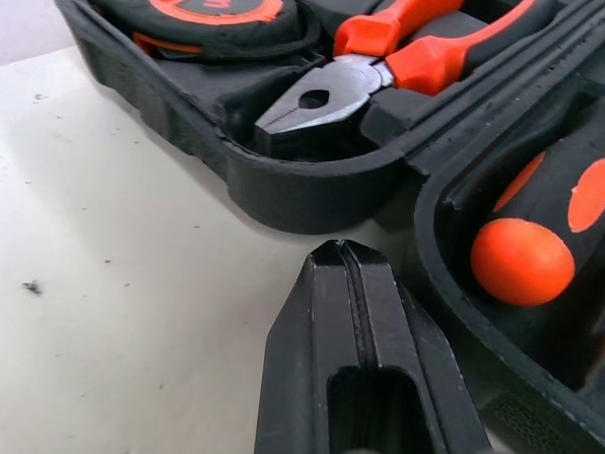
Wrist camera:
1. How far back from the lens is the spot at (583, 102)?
Approx. 0.121 m.
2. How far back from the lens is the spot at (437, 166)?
Approx. 0.090 m.
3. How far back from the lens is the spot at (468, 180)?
Approx. 0.092 m.
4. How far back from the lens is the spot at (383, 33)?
Approx. 0.126 m.
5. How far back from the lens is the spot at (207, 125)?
Approx. 0.095 m.
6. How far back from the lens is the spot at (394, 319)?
Approx. 0.066 m.
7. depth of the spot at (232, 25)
Approx. 0.120 m.
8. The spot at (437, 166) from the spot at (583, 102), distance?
Approx. 0.069 m.
